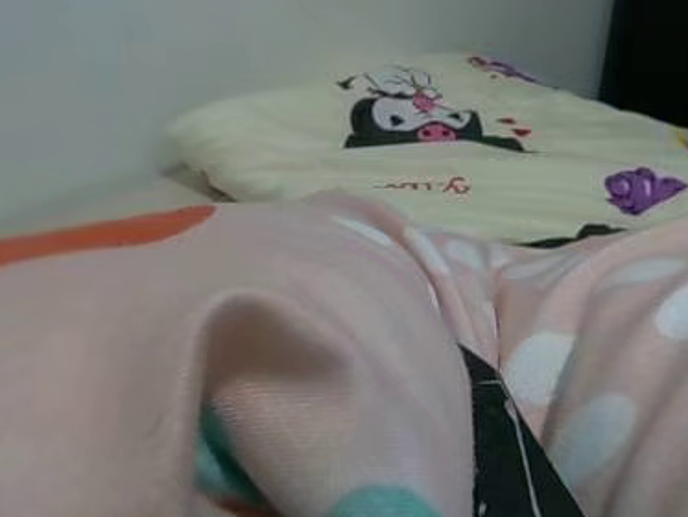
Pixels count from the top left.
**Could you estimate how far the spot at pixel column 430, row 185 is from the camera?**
Close to 76.3 cm.

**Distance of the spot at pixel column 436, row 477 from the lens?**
Estimated at 6.6 cm.

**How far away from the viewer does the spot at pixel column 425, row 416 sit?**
7.0 cm.

